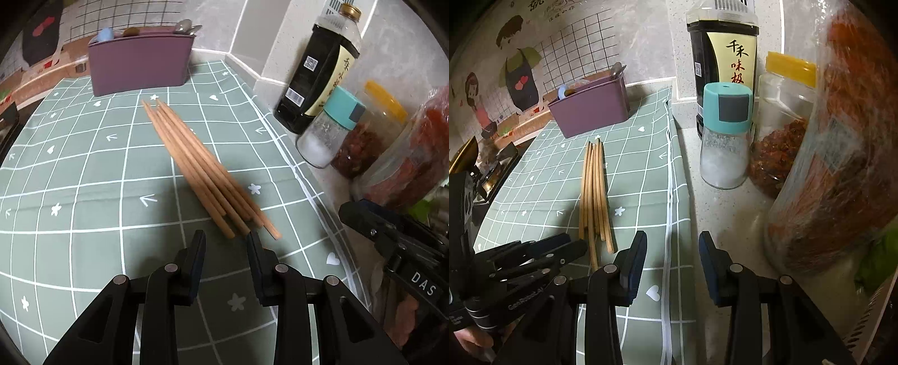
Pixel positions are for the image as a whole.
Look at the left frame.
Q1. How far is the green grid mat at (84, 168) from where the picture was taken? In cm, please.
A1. 13.4 centimetres from the camera.

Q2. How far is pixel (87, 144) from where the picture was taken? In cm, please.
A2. 15.3 centimetres from the camera.

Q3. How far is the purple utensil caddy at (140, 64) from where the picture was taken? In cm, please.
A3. 20.7 centimetres from the camera.

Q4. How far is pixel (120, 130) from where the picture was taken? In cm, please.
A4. 17.8 centimetres from the camera.

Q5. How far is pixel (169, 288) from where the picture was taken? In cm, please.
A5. 6.5 centimetres from the camera.

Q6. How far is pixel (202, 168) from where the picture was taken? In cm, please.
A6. 16.8 centimetres from the camera.

